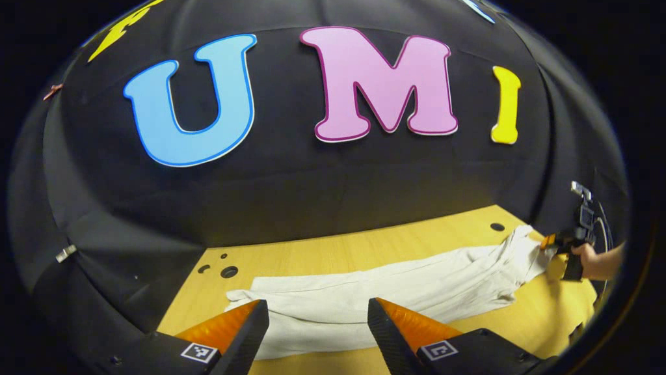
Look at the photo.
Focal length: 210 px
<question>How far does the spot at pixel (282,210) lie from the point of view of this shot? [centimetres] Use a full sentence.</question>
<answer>The range from the camera to the spot at pixel (282,210) is 51.3 cm.</answer>
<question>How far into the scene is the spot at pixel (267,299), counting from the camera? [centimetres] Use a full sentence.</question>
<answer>Looking through the camera, the spot at pixel (267,299) is about 36.0 cm away.</answer>
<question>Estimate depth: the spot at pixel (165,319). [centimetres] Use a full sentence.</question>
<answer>In camera coordinates, the spot at pixel (165,319) has a depth of 28.4 cm.</answer>
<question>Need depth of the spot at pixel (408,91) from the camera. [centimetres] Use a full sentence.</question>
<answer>From where the picture was taken, the spot at pixel (408,91) is about 39.3 cm away.</answer>
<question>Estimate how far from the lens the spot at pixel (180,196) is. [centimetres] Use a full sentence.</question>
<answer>From the viewpoint of this photo, the spot at pixel (180,196) is 42.9 cm away.</answer>
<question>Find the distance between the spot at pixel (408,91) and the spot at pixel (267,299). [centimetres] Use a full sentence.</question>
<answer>The straight-line distance between the spot at pixel (408,91) and the spot at pixel (267,299) is 58.9 cm.</answer>
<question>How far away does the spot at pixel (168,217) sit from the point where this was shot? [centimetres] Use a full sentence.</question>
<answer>From the lens, the spot at pixel (168,217) is about 45.1 cm away.</answer>
